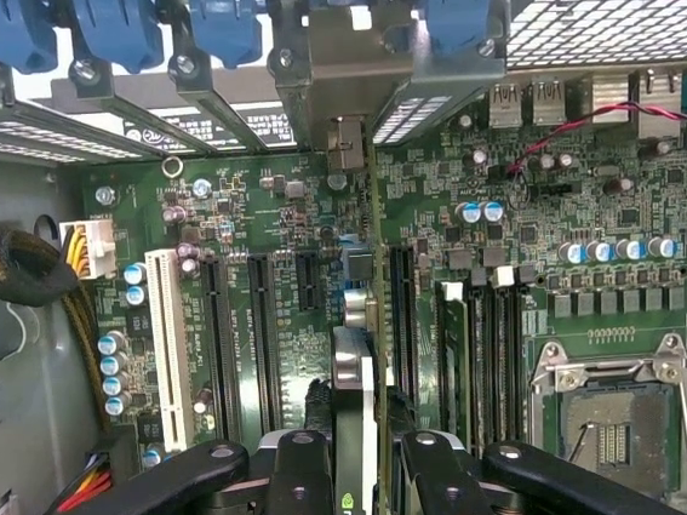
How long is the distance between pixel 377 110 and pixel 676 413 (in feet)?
0.679

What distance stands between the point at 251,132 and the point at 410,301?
100 mm

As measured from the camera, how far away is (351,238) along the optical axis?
20.8cm

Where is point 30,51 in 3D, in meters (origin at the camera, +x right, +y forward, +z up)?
(-0.057, 0.084, 0.037)

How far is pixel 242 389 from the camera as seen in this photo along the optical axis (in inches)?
8.40

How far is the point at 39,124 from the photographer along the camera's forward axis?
11.6 centimetres

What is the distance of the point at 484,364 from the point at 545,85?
121mm

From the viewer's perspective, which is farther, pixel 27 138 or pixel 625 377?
pixel 625 377

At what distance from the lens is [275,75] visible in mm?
97

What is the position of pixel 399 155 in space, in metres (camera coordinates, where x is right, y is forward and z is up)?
(0.024, 0.207, 0.044)

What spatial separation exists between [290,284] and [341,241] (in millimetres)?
29

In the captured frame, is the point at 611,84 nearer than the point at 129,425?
Yes

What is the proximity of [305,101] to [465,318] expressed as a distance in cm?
11.7

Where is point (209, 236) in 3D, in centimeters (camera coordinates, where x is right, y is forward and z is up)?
(-5.9, 20.6, 0.9)

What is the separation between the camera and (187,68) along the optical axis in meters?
0.095

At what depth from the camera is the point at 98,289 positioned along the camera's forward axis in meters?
0.206

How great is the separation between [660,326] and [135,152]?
240 mm

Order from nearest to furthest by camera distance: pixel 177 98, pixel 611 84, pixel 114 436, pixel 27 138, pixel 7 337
pixel 177 98
pixel 27 138
pixel 7 337
pixel 611 84
pixel 114 436

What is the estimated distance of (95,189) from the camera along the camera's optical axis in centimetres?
20.1

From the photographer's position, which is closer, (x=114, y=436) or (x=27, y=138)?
(x=27, y=138)

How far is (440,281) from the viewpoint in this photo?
213 mm

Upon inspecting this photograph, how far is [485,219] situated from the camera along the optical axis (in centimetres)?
20.8

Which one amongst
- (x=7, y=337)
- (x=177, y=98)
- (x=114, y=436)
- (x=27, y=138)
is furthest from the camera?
(x=114, y=436)
